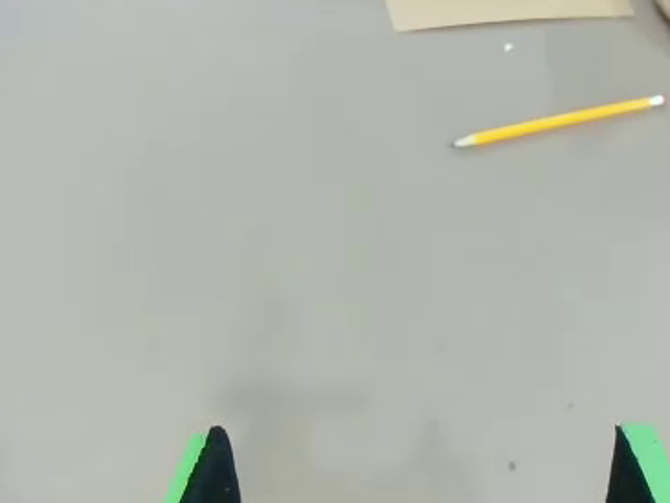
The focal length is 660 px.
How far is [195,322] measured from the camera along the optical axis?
1.249ft

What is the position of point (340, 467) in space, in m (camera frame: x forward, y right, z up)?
(0.365, 0.001, -0.122)

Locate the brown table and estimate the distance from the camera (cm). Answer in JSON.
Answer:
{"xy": [213, 224], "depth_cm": 39.7}

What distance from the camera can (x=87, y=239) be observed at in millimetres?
387

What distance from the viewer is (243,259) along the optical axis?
15.50 inches

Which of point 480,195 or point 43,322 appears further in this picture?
point 480,195

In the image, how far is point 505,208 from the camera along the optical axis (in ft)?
1.375

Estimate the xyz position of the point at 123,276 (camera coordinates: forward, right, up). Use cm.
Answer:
(38.3, -12.6, -1.4)

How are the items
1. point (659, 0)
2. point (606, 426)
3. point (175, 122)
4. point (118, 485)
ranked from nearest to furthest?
1. point (118, 485)
2. point (606, 426)
3. point (175, 122)
4. point (659, 0)

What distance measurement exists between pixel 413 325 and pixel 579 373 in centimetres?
11.0

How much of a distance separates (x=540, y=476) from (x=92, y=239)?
1.000 feet

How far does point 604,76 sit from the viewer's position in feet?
1.503

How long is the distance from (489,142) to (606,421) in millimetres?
198

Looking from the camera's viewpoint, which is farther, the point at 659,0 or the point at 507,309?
the point at 659,0

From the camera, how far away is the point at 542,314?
1.316 ft

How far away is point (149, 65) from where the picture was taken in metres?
0.424

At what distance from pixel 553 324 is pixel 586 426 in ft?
0.225

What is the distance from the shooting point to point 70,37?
424 mm
